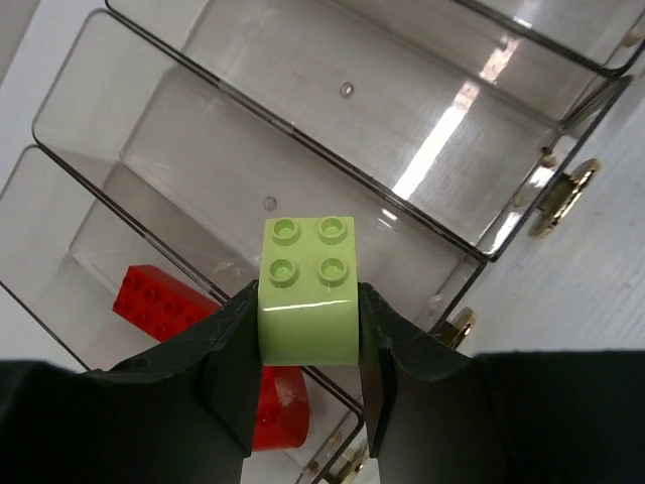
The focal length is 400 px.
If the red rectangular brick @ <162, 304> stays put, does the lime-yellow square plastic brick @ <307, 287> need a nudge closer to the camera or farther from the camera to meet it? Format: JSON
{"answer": "farther"}
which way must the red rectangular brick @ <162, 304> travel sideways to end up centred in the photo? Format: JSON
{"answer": "right"}
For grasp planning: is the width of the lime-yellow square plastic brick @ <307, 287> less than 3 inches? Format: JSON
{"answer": true}
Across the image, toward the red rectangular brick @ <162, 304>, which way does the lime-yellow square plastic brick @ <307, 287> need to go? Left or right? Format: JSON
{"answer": "left"}
